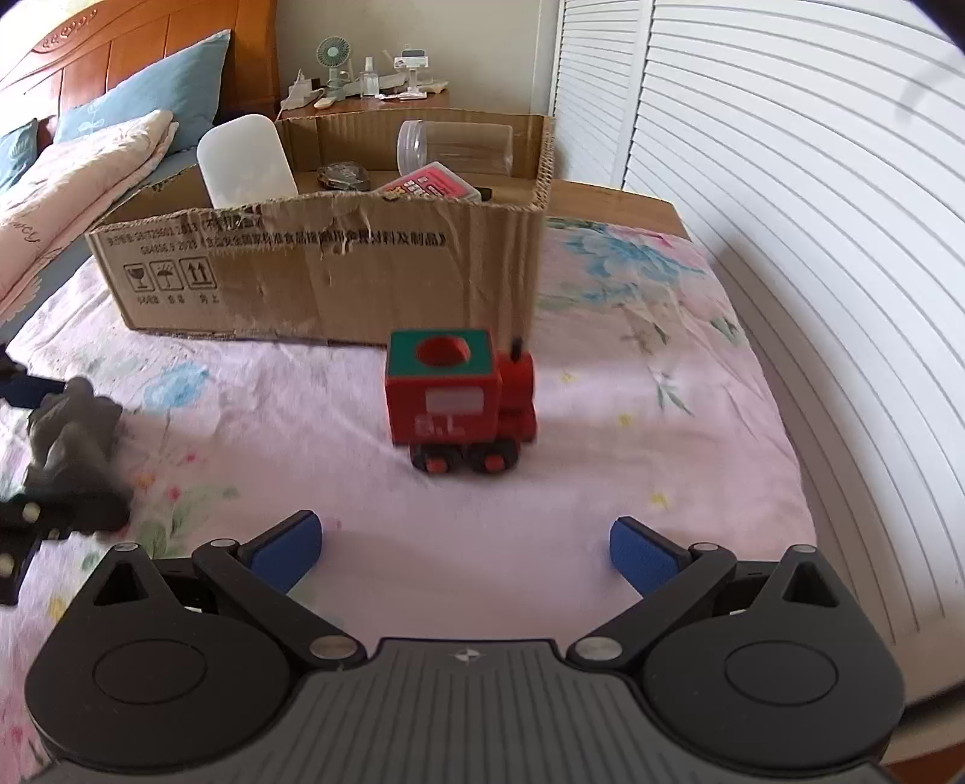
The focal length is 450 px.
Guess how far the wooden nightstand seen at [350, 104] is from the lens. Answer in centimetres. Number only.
97
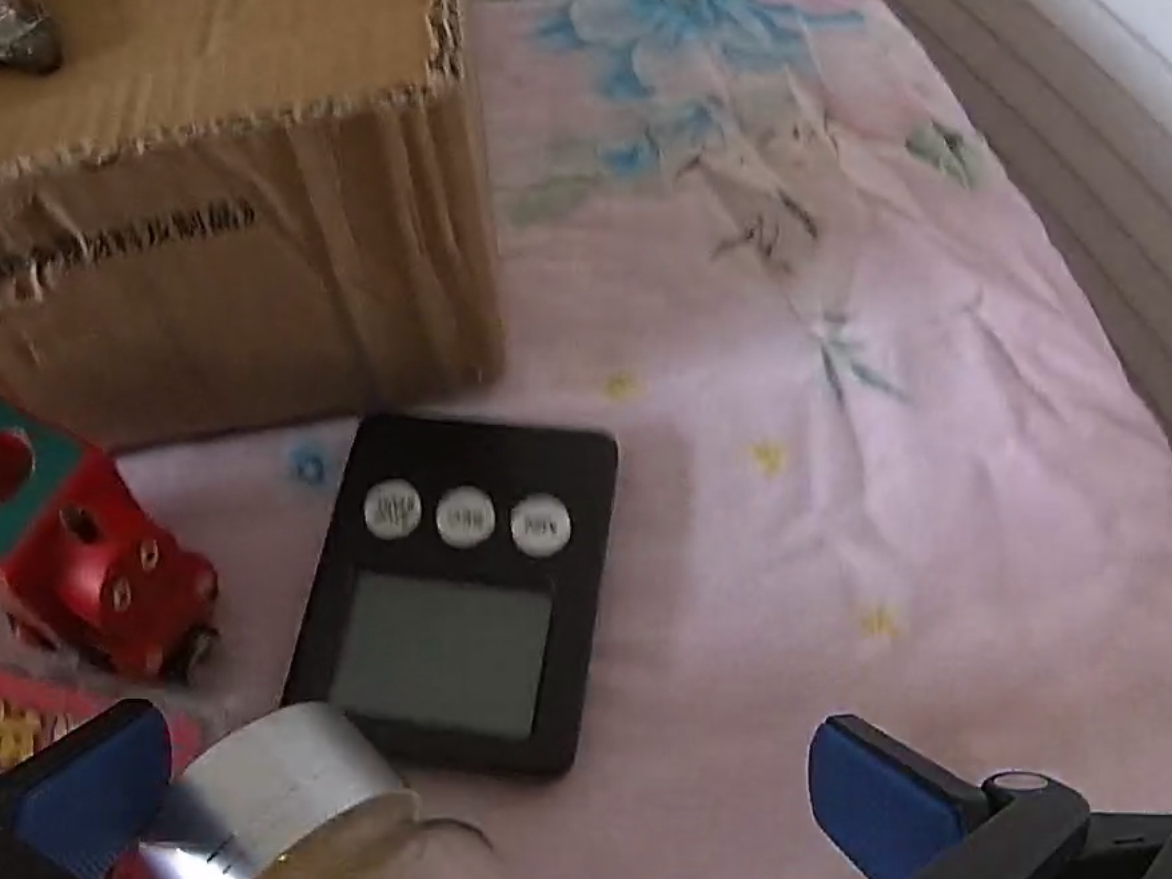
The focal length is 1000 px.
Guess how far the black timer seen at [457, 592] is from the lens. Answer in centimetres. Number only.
18
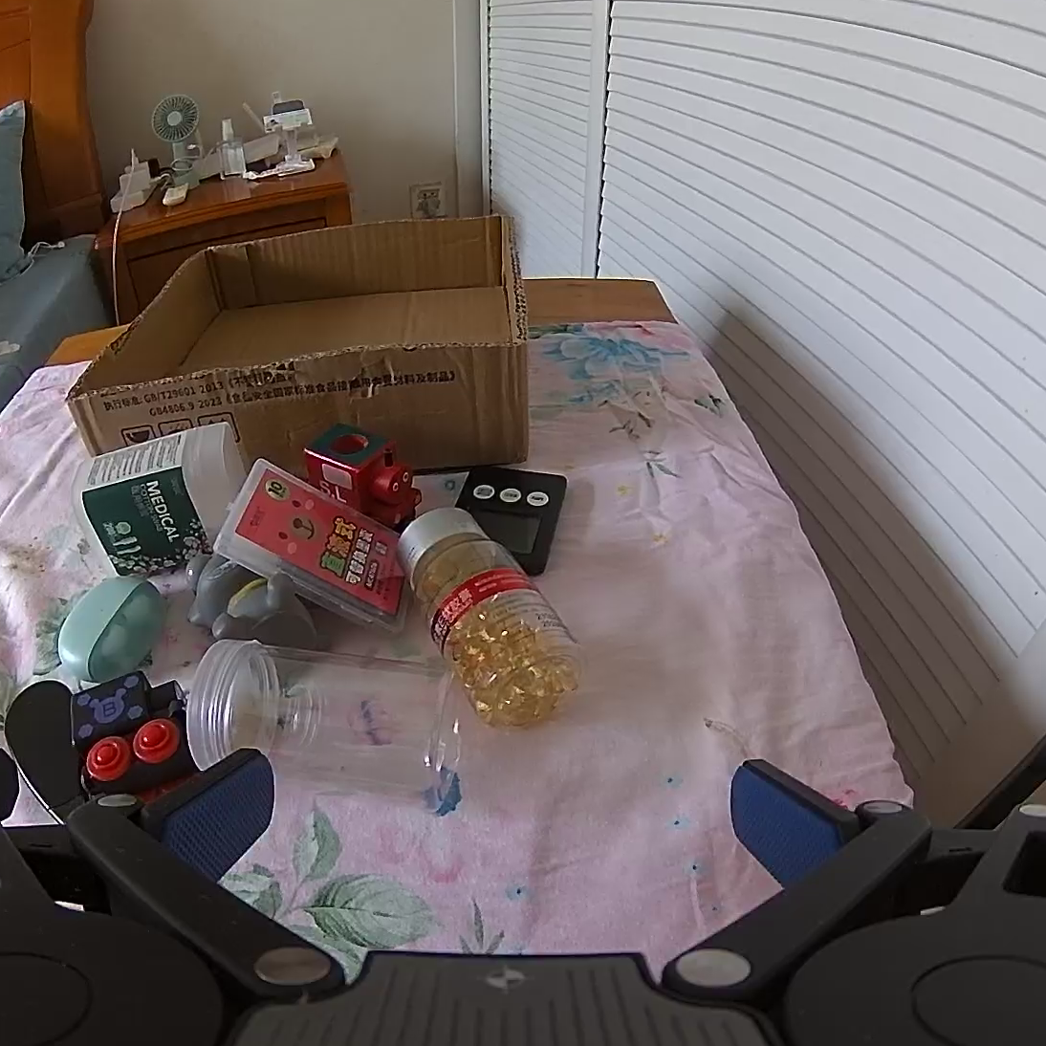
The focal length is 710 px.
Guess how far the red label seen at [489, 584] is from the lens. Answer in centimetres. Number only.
27
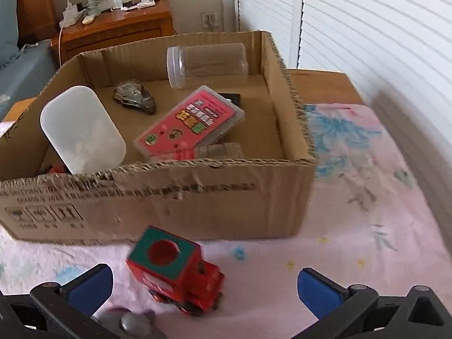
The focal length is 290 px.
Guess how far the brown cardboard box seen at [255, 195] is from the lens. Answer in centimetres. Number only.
17
